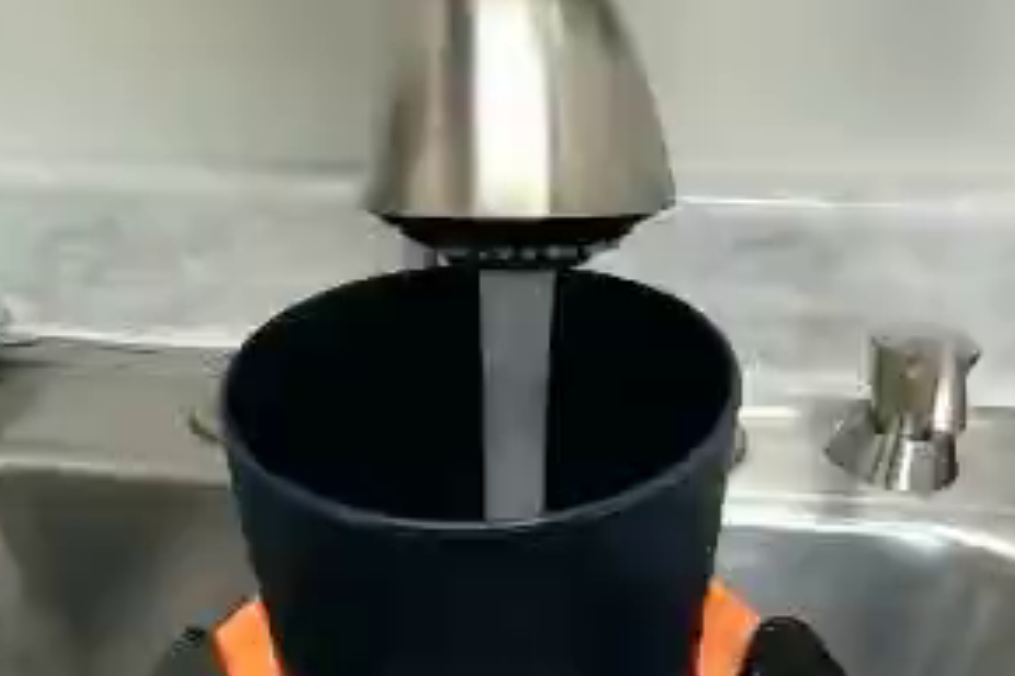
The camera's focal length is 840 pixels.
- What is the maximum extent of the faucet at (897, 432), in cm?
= 6.9
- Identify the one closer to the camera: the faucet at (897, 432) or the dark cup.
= dark cup
